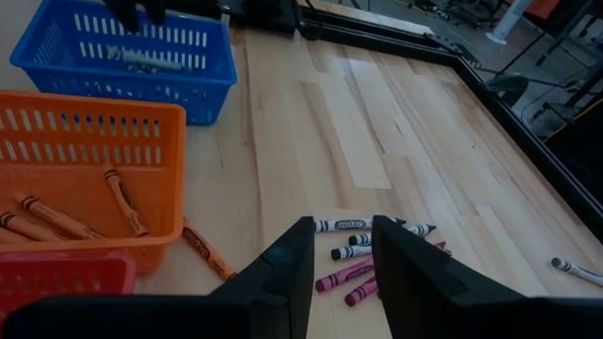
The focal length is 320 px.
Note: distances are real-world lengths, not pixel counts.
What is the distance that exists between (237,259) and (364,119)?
243mm

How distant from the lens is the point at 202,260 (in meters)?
0.219

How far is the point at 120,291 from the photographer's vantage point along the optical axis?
6.10 inches

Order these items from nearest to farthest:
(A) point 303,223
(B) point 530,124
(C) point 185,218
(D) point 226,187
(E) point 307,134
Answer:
1. (A) point 303,223
2. (C) point 185,218
3. (D) point 226,187
4. (E) point 307,134
5. (B) point 530,124

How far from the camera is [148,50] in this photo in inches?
13.26

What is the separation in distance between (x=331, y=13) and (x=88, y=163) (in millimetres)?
472

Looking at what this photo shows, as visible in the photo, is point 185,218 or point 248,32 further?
point 248,32

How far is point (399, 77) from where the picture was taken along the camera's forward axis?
1.662 feet

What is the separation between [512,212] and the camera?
0.348 m

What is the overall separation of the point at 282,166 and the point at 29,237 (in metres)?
0.185

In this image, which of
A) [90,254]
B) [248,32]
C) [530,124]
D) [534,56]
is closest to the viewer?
[90,254]

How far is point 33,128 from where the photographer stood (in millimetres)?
219

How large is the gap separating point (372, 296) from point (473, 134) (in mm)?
319

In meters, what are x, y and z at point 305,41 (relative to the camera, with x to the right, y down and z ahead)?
(0.007, -0.200, 0.503)

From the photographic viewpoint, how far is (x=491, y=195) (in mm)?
361

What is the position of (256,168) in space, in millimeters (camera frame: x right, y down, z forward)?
(-40, -1, 291)

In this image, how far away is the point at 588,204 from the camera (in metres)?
0.370

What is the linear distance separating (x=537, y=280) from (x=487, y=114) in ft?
0.977

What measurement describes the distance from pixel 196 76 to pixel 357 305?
283mm

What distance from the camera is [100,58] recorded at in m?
0.327

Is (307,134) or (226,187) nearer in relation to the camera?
(226,187)

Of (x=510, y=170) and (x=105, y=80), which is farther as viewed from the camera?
(x=510, y=170)

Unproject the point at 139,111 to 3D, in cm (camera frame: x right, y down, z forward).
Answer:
(-11.3, -4.1, 22.8)
